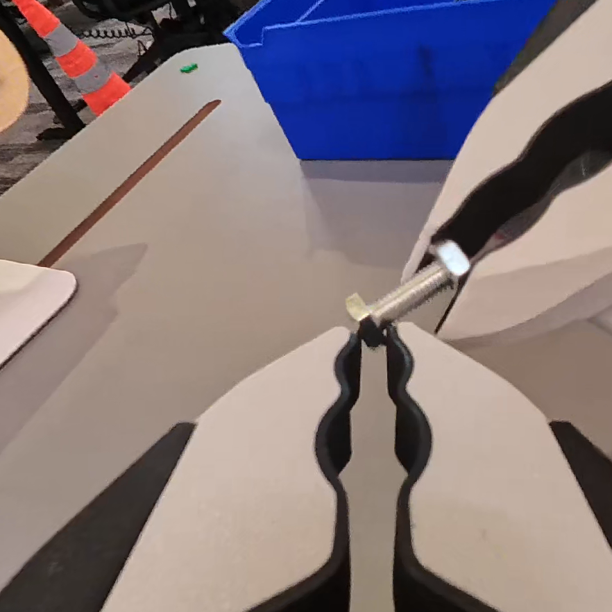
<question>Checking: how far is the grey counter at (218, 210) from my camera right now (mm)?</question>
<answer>460</answer>
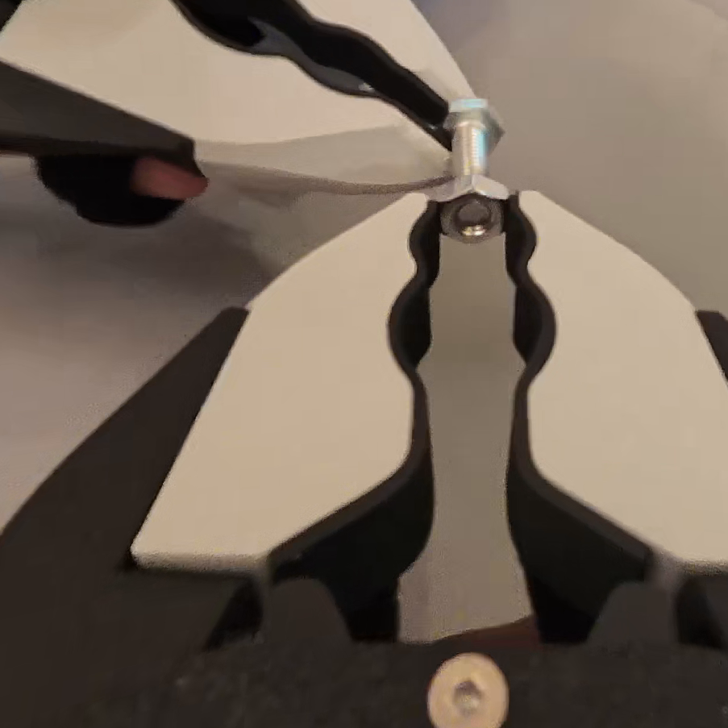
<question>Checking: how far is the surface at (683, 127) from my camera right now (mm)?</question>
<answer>277</answer>
